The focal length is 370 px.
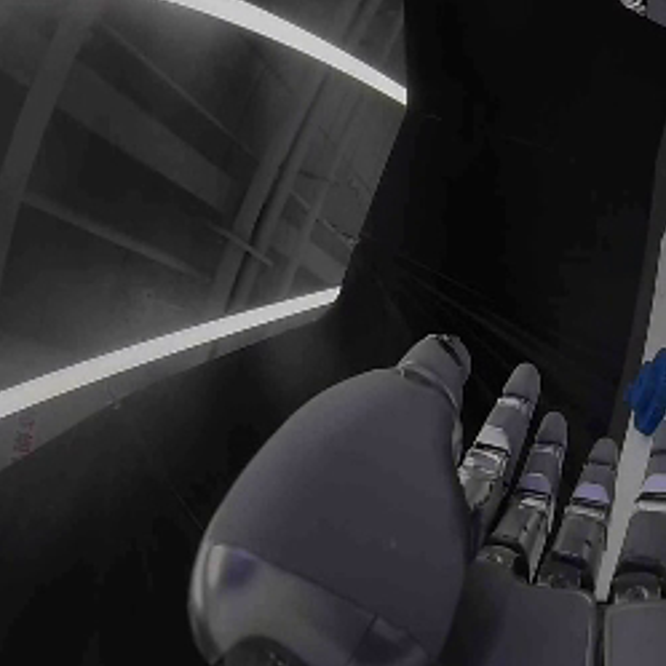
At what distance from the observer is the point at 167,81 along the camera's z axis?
73.79 inches

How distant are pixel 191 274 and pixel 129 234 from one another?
506 millimetres

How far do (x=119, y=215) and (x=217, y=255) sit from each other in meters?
0.746

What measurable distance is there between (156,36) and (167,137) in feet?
1.598

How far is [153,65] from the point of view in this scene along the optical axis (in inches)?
70.34

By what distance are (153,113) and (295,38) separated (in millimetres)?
939

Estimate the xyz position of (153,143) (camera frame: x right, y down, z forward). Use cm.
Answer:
(-109.6, -89.0, 196.6)

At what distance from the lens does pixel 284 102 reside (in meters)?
2.401

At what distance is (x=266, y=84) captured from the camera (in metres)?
2.269

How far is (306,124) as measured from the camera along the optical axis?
2.399 meters

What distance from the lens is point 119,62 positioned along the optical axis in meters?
1.655

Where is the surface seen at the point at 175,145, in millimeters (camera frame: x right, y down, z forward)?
(-996, -907, 2061)

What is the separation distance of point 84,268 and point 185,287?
71.3 centimetres

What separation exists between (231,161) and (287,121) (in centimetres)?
43.4

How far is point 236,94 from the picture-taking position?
2179mm

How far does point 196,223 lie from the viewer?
2.362 meters

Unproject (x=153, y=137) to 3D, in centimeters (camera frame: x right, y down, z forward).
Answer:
(-109.5, -91.4, 195.7)

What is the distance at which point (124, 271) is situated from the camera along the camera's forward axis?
84.67 inches
